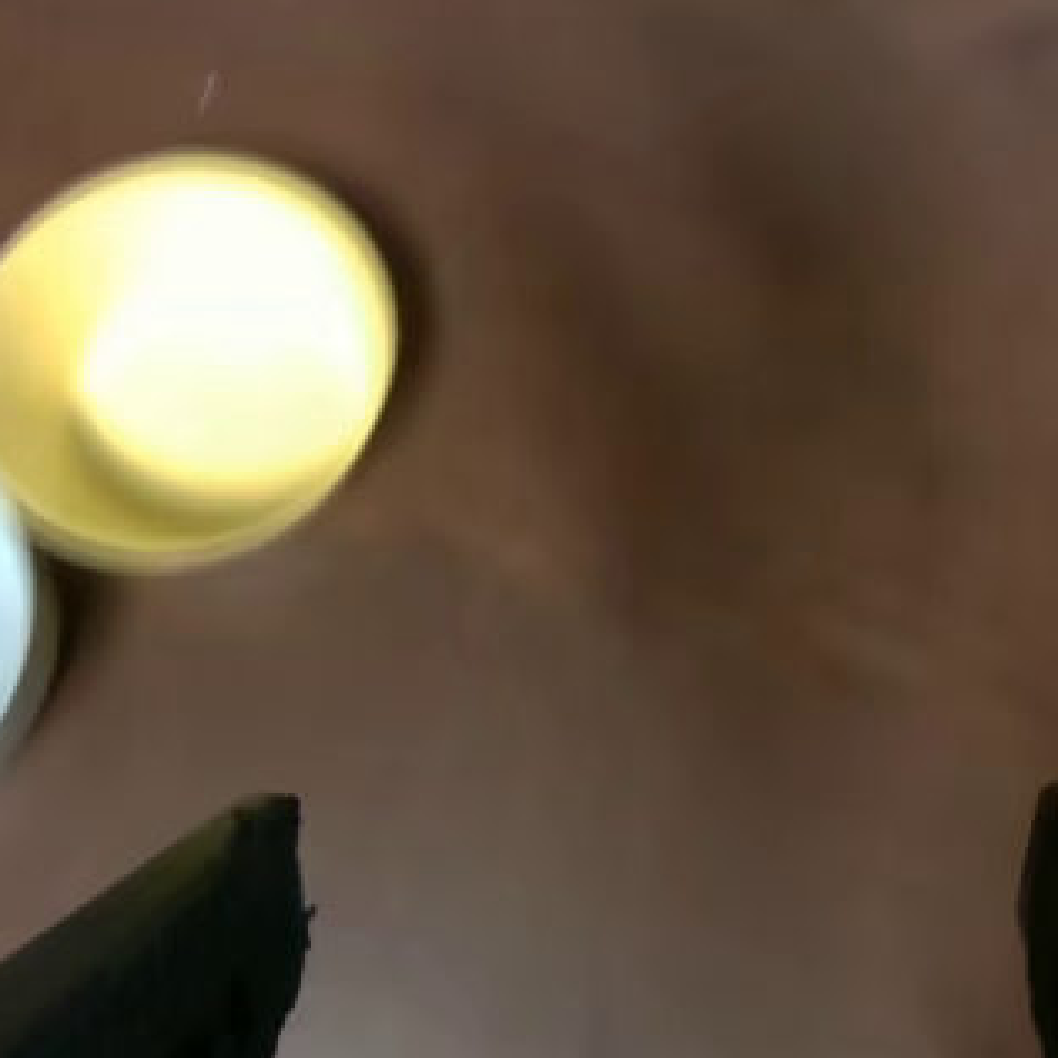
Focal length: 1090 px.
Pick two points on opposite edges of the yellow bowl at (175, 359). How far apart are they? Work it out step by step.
Physical span ~ 12.0 cm
Opposite edges: (2, 481), (361, 229)
Apparent span = sqrt((361 - 2)**2 + (481 - 229)**2) = 439 px
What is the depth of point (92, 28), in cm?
38.4
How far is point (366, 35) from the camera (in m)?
0.392
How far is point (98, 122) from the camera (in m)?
0.374
